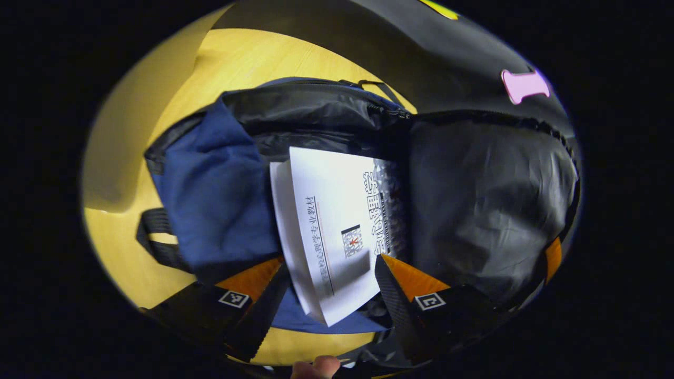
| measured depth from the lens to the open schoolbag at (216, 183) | 4.1 inches. |
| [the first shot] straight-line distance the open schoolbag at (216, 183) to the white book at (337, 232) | 4.1 inches. |
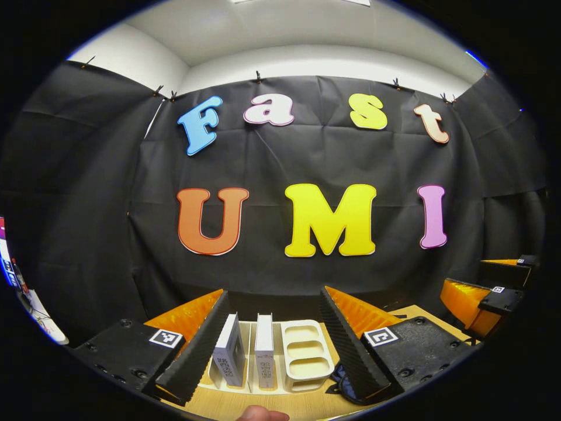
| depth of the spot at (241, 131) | 26.1 inches. |
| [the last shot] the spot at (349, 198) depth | 23.8 inches. |
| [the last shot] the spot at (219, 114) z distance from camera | 26.7 inches. |
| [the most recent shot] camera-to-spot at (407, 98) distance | 24.0 inches. |
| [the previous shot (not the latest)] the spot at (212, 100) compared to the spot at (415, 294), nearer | The spot at (415, 294). |
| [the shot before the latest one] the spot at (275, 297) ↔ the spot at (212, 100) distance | 9.2 inches. |
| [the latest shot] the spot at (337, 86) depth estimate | 25.5 inches. |
